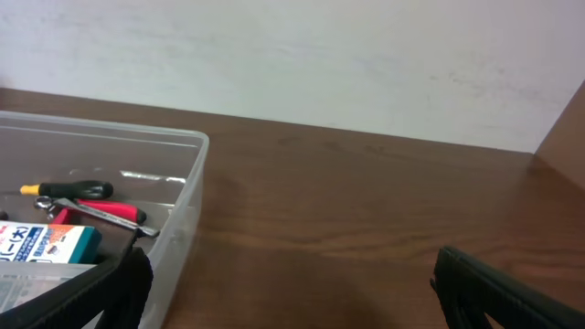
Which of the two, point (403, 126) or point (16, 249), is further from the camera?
point (403, 126)

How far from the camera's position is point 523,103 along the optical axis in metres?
0.59

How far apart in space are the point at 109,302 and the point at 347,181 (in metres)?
0.41

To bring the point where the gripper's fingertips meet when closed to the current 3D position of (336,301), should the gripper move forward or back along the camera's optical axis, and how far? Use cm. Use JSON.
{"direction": "forward", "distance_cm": 18.3}

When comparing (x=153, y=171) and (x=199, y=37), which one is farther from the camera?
(x=199, y=37)

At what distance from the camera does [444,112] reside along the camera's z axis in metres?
0.60

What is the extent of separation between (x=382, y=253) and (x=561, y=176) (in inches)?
18.89

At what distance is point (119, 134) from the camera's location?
1.022ft

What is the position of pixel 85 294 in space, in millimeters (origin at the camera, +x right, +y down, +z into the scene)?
(-46, 30, 66)

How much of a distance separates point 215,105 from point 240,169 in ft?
0.69

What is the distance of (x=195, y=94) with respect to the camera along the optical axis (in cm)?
58.9

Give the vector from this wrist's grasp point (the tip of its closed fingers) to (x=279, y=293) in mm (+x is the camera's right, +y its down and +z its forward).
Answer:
(-10, 88, 183)

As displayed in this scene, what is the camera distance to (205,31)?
0.53m

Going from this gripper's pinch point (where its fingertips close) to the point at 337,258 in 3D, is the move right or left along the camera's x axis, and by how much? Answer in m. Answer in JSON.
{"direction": "right", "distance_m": 0.053}

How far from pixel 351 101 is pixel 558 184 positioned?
404 mm

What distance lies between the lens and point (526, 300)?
64mm

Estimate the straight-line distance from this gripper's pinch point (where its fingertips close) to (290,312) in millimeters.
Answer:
194

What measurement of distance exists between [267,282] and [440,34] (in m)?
0.51

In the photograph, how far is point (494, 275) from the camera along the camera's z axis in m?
0.07

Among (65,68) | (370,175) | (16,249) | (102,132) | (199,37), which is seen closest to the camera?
(16,249)

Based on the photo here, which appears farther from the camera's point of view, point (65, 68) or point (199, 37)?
point (65, 68)

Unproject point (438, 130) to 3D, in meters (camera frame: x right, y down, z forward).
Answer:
(0.312, -0.069, 0.620)

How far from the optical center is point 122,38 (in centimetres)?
53.6

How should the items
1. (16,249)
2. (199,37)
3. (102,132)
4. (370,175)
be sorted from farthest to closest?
1. (199,37)
2. (370,175)
3. (102,132)
4. (16,249)

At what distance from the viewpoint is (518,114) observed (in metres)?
0.60

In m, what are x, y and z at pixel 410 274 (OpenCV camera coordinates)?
(0.130, 0.119, 0.316)

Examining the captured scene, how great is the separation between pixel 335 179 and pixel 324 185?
2.8 centimetres
